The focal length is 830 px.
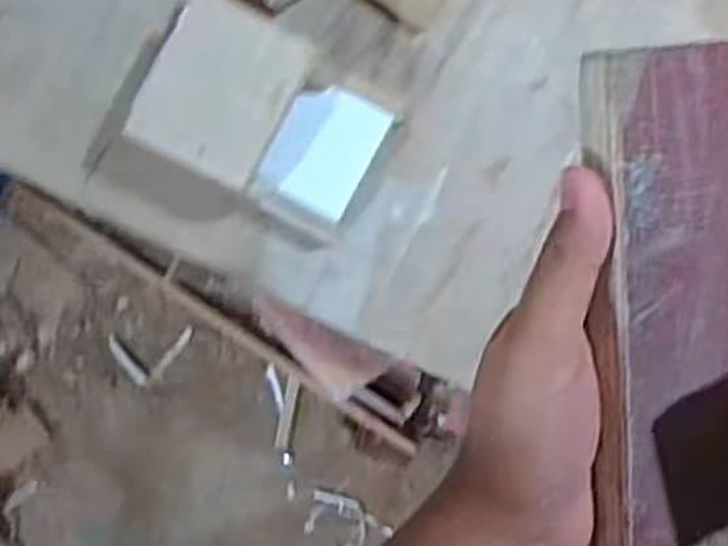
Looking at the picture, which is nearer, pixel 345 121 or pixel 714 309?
pixel 714 309

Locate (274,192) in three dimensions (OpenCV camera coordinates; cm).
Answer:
(-7.0, -6.4, 68.4)

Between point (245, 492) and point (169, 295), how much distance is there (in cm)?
38.0

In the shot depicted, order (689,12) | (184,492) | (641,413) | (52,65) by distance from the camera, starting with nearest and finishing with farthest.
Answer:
(641,413) < (689,12) < (52,65) < (184,492)

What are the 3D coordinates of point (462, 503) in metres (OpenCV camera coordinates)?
(0.034, 0.077, 0.276)

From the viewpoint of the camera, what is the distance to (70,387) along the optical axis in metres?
1.605

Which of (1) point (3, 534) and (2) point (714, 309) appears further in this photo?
(1) point (3, 534)

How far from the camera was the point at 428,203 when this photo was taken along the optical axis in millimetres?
710

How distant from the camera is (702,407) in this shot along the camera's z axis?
0.279m

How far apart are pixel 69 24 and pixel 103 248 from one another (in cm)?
85.0

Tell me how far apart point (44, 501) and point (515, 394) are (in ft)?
5.113

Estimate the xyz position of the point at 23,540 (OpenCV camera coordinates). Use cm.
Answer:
(-62.9, 50.0, 161.2)

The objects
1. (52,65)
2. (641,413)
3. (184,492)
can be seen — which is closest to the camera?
(641,413)

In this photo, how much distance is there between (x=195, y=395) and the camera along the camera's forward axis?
60.92 inches

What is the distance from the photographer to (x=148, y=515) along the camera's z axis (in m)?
1.582

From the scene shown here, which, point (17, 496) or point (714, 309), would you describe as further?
point (17, 496)

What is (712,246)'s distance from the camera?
26.7 centimetres

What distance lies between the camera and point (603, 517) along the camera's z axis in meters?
0.284

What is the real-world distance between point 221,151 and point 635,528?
0.446 m

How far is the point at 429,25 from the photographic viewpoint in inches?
27.72

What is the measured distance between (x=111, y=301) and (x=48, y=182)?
32.96 inches

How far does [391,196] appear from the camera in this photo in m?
0.706

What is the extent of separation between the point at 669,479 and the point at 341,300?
0.457 metres
